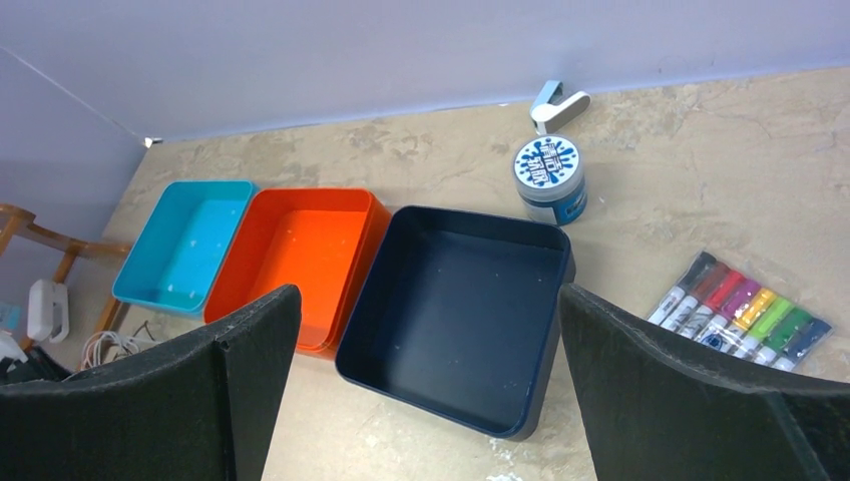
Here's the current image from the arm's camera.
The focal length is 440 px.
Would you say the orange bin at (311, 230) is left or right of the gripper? left
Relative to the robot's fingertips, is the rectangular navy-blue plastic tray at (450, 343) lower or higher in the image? lower
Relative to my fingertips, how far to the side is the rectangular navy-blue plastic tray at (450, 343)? 1.9 cm to the right
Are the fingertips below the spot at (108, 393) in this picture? no
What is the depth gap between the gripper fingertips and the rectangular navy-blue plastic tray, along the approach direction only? 11.3 cm
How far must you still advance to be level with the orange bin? 28.9 cm
